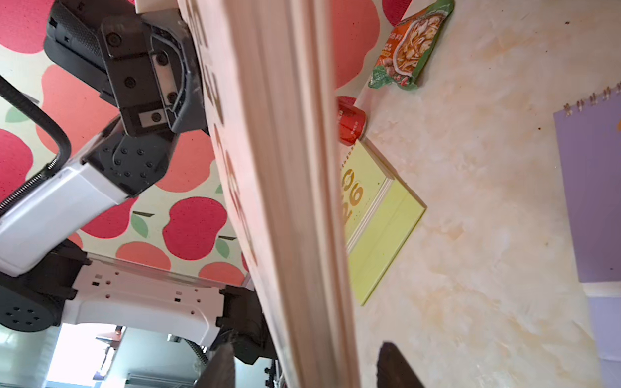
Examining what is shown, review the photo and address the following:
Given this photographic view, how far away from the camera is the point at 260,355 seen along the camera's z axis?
1.710 feet

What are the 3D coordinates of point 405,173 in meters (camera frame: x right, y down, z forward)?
(0.129, -0.028, 0.457)

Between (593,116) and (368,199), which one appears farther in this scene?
(368,199)

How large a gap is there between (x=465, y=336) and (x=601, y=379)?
0.102 metres

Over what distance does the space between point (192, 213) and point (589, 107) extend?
74.6cm

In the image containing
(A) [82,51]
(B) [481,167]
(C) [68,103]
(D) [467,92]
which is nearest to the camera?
(A) [82,51]

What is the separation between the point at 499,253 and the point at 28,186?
43.8cm

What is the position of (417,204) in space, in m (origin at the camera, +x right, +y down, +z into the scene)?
(0.131, 0.011, 0.414)

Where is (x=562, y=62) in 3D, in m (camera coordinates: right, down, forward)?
(0.228, -0.111, 0.302)

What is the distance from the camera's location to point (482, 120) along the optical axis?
1.195 feet

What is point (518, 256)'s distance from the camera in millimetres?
292

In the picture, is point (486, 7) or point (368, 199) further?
point (368, 199)

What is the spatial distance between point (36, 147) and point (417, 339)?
0.752 m

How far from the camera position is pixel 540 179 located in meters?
0.293

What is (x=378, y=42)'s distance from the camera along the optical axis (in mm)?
667

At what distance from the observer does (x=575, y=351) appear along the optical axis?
239 mm

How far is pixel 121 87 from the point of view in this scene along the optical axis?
18.2cm

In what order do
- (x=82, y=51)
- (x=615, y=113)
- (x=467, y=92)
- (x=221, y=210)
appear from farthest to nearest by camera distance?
(x=221, y=210)
(x=467, y=92)
(x=615, y=113)
(x=82, y=51)

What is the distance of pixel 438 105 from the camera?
0.437 meters

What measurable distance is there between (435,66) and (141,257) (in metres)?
0.775

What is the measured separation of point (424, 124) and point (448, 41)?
4.49 inches

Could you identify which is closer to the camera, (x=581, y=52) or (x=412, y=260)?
(x=581, y=52)

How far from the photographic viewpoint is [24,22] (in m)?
0.532
